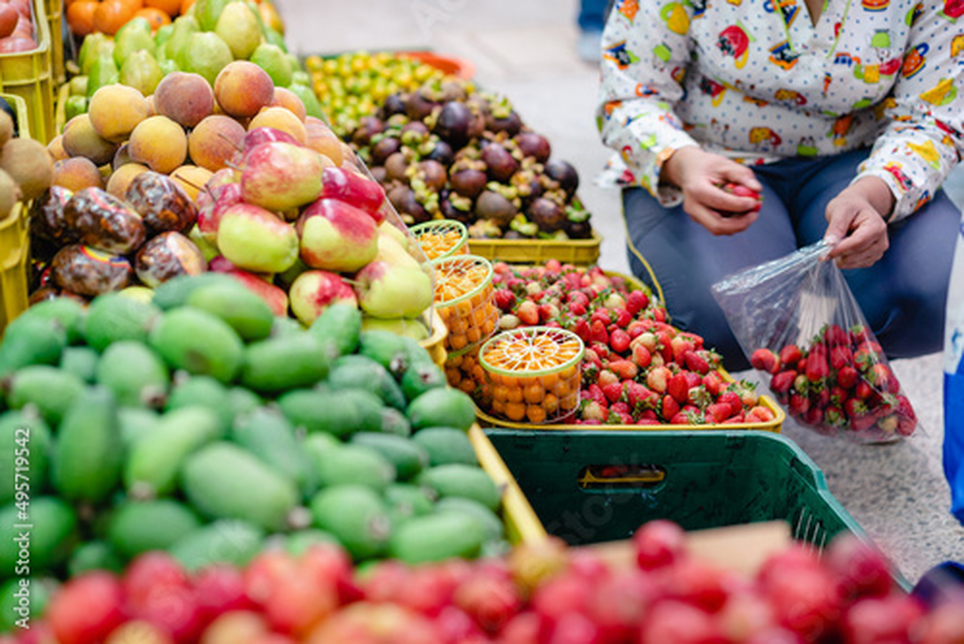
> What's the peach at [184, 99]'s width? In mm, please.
About 75 mm
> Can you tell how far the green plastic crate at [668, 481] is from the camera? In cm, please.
About 164.0 cm
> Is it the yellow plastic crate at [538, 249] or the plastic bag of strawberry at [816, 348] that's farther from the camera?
The yellow plastic crate
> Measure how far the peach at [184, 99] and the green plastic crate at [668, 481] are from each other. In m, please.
About 0.759 m
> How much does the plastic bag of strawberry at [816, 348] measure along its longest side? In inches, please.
About 12.3 in
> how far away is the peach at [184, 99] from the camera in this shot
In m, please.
About 1.689 m
